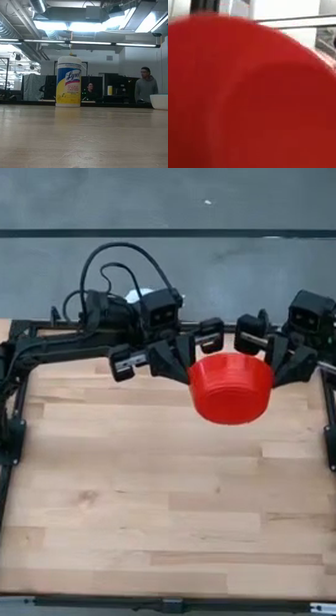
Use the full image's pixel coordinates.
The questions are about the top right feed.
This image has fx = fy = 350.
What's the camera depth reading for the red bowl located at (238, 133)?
About 16.1 cm.

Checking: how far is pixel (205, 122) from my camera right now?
Depth: 16.3 cm.

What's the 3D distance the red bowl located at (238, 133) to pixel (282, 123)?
Just about 2.2 cm.

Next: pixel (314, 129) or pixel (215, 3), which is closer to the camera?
Pixel (314, 129) is in front.

